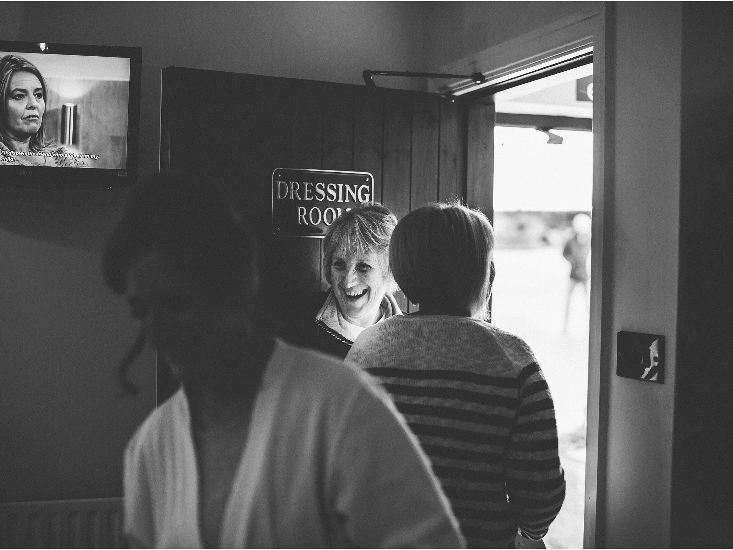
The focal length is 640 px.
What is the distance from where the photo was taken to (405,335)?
1.36 metres

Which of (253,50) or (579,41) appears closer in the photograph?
(579,41)

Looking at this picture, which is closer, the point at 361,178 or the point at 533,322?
the point at 361,178

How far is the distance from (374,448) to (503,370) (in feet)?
2.07

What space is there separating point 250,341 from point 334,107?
171 centimetres

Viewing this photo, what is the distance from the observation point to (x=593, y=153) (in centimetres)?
185

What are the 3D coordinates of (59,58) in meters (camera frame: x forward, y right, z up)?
(2.05, -0.99, 0.70)

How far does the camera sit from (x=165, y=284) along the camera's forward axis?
732 mm

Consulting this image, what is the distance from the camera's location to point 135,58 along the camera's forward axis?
209 cm

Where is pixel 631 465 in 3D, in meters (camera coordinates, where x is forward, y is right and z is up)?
(1.73, 0.70, -0.51)

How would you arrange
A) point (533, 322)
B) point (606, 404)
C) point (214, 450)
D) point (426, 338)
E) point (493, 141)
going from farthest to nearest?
1. point (533, 322)
2. point (493, 141)
3. point (606, 404)
4. point (426, 338)
5. point (214, 450)

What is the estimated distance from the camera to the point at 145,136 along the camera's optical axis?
2359 millimetres

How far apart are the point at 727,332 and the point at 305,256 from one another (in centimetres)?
133

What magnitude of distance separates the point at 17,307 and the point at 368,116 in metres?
1.43

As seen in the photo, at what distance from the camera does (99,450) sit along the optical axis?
2306 millimetres

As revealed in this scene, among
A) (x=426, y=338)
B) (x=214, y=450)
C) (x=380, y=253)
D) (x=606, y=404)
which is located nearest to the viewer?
(x=214, y=450)

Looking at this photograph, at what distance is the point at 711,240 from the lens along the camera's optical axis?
1.60 metres

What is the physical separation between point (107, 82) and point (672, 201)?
1.74 m

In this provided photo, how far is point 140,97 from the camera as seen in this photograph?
220 centimetres

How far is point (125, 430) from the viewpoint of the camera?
235 cm

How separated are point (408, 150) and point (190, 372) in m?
1.87

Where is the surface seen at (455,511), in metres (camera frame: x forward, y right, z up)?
(1.33, 0.18, -0.49)

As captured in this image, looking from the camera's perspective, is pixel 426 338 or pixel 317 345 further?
pixel 317 345
